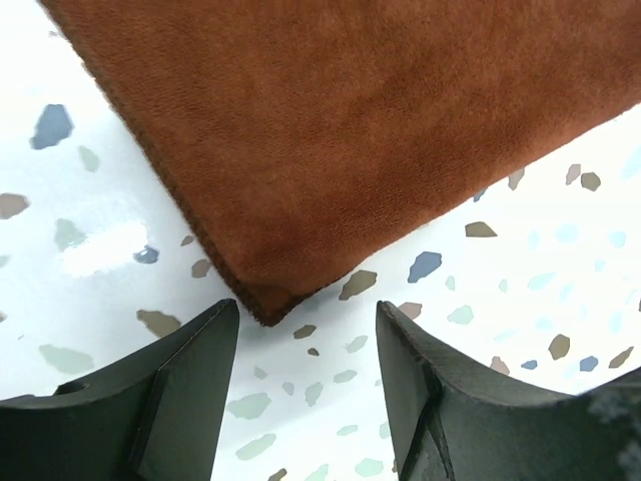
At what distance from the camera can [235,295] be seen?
15.8cm

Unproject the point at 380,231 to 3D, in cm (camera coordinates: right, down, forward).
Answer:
(2.1, -0.5, 15.6)

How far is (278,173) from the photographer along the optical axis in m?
0.14

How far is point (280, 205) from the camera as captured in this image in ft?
0.47

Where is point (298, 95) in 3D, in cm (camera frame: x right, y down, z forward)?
(-0.9, -4.9, 13.0)

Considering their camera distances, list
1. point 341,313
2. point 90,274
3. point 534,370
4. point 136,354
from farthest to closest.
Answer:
point 534,370 > point 341,313 > point 90,274 > point 136,354

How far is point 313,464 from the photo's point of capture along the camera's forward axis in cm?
20.5

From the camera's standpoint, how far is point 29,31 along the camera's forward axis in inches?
4.37

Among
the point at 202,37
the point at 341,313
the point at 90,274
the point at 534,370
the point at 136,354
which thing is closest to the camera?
the point at 136,354

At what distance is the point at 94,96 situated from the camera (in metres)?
0.12

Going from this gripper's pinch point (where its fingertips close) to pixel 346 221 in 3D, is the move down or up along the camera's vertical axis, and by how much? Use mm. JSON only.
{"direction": "up", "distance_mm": 33}

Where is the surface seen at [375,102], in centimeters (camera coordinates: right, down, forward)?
(1.7, -5.0, 13.8)

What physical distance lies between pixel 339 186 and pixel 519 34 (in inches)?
3.44

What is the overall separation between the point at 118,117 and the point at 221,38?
4.2 cm

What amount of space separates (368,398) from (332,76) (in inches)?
5.98

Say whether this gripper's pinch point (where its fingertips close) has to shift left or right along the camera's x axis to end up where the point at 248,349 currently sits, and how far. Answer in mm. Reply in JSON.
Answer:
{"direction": "left", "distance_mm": 26}

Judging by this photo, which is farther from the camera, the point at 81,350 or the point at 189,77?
the point at 81,350

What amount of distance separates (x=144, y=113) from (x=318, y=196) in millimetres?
64

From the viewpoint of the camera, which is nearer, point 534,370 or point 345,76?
point 345,76

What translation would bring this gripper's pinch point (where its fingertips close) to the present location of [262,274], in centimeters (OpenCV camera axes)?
(-1.7, -1.3, 0.3)

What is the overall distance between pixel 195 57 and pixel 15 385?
0.14 metres

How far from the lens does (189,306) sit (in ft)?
0.51

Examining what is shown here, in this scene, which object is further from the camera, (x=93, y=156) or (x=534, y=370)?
(x=534, y=370)

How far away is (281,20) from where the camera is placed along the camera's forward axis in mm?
120

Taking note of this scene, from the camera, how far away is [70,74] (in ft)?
0.38

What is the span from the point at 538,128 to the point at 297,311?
0.12m

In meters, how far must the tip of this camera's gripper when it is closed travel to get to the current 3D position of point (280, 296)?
0.01
